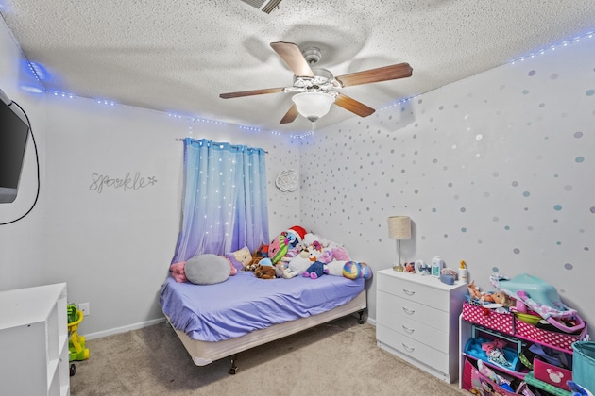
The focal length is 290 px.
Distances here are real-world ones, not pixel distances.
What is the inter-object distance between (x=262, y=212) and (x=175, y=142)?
140 centimetres

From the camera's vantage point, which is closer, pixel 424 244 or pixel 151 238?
pixel 424 244

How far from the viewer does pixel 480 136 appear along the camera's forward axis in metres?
2.37

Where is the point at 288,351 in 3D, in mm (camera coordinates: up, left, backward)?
(-1441, 84, -2700)

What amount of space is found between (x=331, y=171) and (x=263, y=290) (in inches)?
73.0

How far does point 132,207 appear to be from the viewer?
314 centimetres

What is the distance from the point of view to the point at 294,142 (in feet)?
14.5

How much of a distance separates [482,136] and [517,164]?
35 cm

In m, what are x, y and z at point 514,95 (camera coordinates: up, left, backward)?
(0.78, -1.64, -2.18)

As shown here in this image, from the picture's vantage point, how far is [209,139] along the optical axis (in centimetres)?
362

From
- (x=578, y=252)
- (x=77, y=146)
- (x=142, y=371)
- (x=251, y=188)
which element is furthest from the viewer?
(x=251, y=188)

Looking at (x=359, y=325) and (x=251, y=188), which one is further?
(x=251, y=188)

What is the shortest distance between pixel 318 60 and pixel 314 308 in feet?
7.23

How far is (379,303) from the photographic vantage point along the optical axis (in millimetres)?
2814

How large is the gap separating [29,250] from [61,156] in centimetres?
105

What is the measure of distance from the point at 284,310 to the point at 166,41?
2.31m

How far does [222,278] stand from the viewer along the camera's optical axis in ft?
9.93

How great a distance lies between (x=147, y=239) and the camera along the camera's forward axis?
323 cm

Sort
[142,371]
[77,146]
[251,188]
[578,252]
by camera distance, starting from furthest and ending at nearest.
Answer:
[251,188]
[77,146]
[142,371]
[578,252]

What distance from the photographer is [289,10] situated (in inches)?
62.3

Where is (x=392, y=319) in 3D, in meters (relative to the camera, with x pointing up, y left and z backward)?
(-1.13, -0.88, -2.67)

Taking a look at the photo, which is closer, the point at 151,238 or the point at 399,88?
the point at 399,88

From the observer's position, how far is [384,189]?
3.13 m
